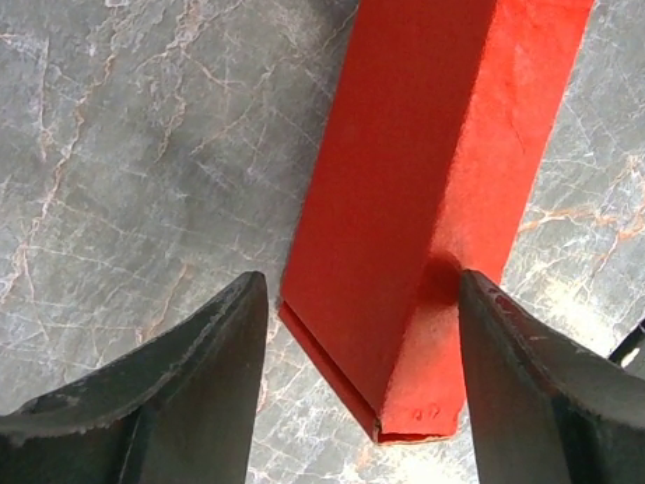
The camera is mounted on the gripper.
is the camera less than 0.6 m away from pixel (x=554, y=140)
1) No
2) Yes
2
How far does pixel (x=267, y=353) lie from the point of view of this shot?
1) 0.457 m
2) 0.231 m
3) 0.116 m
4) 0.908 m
2
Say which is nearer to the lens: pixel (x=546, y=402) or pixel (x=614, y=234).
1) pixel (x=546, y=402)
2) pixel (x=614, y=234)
1
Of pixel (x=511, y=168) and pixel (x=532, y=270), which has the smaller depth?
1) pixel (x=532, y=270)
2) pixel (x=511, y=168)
2
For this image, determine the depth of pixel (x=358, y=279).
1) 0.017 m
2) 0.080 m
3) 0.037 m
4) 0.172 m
4
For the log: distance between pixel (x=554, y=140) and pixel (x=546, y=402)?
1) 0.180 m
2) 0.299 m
1
